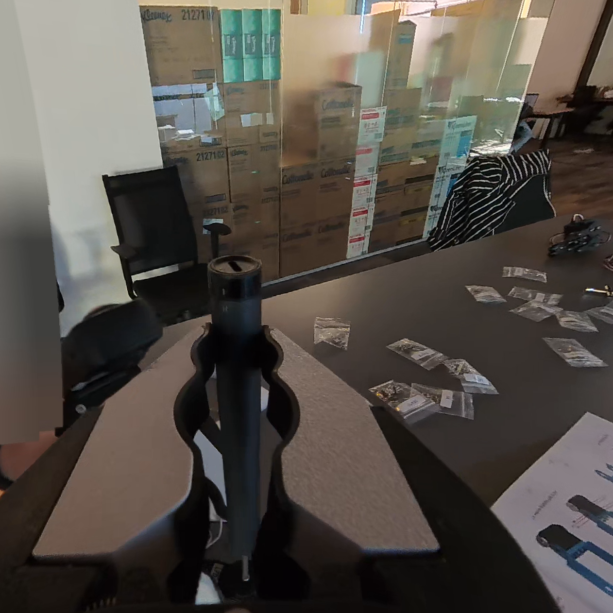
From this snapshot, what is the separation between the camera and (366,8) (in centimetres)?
310.8

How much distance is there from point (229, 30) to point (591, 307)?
8.285ft

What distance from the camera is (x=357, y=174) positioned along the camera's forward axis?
11.228 feet

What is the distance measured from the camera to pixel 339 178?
10.953 feet

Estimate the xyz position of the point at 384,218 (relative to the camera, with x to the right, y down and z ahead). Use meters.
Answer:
(0.651, -0.740, 3.821)

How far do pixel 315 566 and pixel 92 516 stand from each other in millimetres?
41

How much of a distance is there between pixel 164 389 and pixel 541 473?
361 millimetres

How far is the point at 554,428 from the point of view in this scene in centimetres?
41.0

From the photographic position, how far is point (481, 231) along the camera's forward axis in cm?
228.6

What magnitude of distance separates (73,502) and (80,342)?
0.409 feet

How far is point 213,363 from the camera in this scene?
128 millimetres

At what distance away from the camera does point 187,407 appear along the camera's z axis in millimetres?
92

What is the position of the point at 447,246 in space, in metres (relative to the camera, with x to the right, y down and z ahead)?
(0.752, -0.307, 2.422)

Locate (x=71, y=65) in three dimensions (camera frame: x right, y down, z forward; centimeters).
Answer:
(-115.9, -115.5, 192.8)

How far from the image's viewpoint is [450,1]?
3479mm

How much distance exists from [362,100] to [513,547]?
347.8cm

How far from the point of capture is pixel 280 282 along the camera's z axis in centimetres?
334.6
